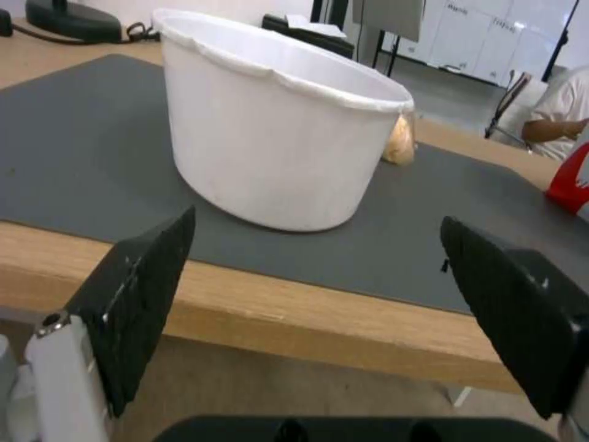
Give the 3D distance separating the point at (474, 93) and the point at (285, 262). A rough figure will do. Somewhere around 324 cm.
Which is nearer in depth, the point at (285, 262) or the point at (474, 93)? The point at (285, 262), I think.
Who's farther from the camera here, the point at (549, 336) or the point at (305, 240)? Farther: the point at (305, 240)
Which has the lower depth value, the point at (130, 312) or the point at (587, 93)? The point at (130, 312) is nearer.
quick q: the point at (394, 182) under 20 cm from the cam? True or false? false
